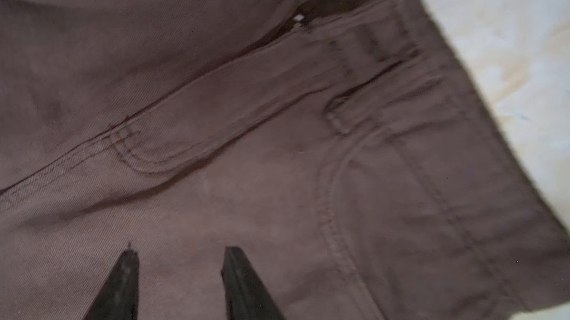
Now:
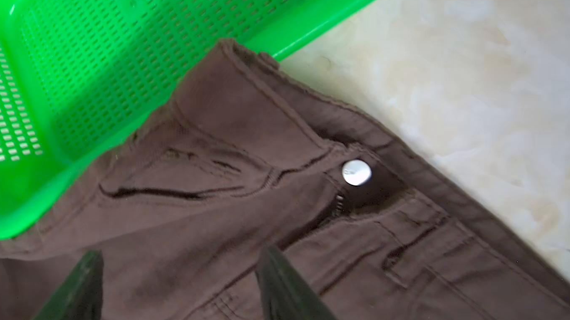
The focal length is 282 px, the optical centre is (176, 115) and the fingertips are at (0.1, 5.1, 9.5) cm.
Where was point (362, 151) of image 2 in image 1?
out of view
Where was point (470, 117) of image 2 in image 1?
out of view
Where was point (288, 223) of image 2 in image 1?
[226, 46]
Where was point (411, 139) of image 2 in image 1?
out of view
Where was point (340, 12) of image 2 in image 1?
out of view
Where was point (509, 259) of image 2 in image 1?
[469, 109]
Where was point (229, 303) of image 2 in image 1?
[127, 140]
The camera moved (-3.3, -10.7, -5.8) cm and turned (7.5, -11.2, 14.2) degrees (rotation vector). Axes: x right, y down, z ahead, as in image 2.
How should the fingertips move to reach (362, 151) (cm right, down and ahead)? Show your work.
Same point in image 1: out of view, so can't triangulate
Estimated depth ≈ 19.3 cm
Right of the camera ≈ 12.7 cm
Down from the camera ≈ 2.3 cm
From the fingertips = (right, down, depth) - fingertips = (12.7, 2.3, 19.3) - (0.1, 5.1, 9.5) = (12.6, -2.8, 9.8) cm
Between the fingers? no
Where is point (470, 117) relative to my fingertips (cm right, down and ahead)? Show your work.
Same point in image 1: out of view, so can't triangulate
Estimated depth ≈ 18.5 cm
Right of the camera = (x - centre x) * depth / focal length = (470 - 176) * 18.5 / 282 = 19.3 cm
Down from the camera = (y - centre y) * depth / focal length = (117 - 115) * 18.5 / 282 = 0.1 cm
From the fingertips = (right, down, depth) - fingertips = (19.3, 0.1, 18.5) - (0.1, 5.1, 9.5) = (19.2, -5.0, 9.0) cm
Between the fingers? no
